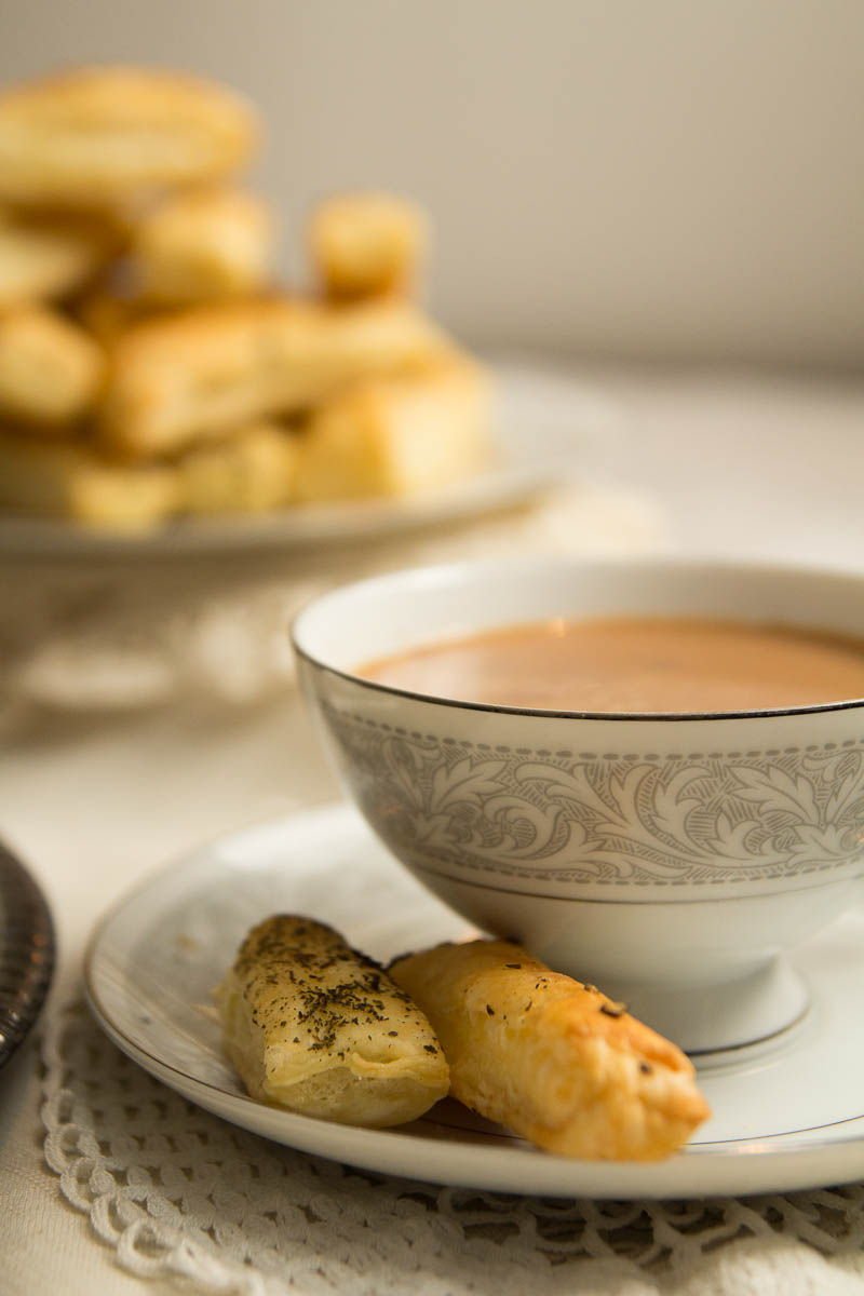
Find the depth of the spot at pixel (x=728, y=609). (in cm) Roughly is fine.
It's roughly 42 cm from the lens.
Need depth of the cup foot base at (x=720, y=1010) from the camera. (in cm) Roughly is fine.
It's roughly 36 cm from the lens.
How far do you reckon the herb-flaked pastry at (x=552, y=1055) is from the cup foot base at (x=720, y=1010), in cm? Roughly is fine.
Roughly 6 cm.
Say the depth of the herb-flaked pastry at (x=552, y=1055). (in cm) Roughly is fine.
The depth is 31 cm.
